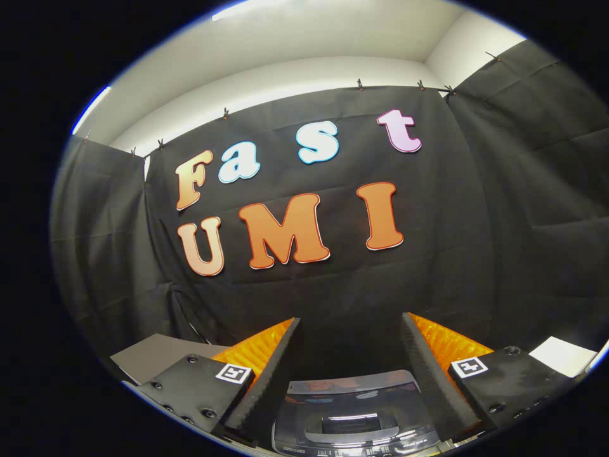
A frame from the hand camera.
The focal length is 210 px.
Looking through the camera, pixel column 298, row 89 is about 103.0 cm away.
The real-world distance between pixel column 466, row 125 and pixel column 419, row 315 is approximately 118.1 cm.
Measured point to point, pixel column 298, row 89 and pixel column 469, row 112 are 102.0 cm apart.
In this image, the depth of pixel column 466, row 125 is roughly 72.2 cm.
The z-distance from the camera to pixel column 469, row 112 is 67.8 cm.
